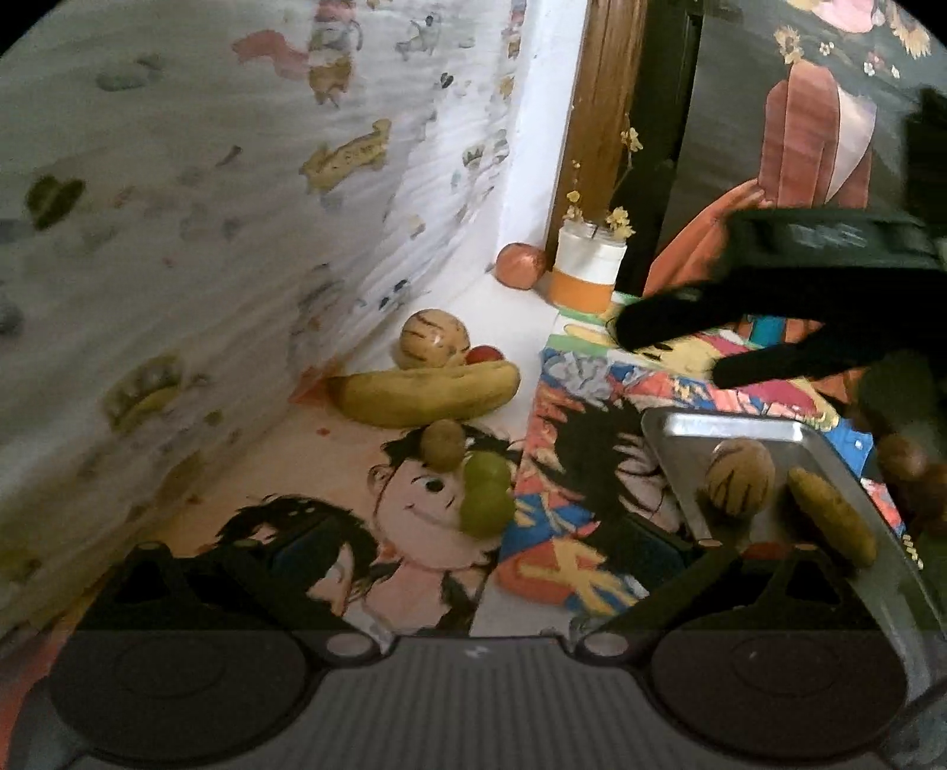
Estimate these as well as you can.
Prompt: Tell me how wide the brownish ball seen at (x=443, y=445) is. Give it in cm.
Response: 2.5 cm

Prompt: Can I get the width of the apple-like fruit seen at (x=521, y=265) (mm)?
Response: 62 mm

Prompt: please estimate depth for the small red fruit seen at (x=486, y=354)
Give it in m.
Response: 0.325 m

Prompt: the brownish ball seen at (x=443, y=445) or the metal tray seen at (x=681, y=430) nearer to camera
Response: the brownish ball

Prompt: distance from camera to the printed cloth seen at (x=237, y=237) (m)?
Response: 0.135 m

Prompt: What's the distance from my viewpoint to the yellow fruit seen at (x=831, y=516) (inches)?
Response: 8.3 in

